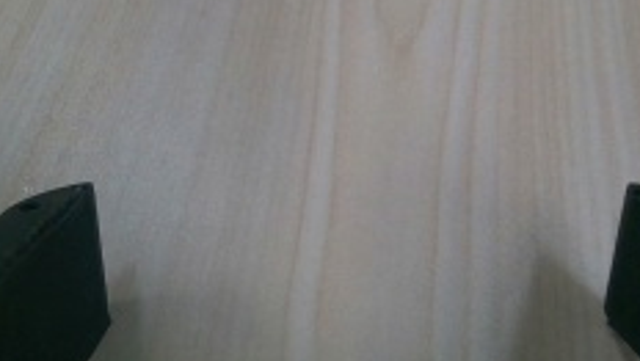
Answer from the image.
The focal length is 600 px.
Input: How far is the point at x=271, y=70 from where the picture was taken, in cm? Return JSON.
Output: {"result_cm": 12.3}
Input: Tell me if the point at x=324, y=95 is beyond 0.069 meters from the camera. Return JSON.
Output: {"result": true}
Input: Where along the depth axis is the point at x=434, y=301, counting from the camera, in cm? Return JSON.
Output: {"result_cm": 10.2}
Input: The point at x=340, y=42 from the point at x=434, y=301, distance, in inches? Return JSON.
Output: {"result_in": 2.3}
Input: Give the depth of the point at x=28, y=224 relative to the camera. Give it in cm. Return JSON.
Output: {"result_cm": 7.2}
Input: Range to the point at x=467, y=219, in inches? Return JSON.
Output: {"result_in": 4.3}
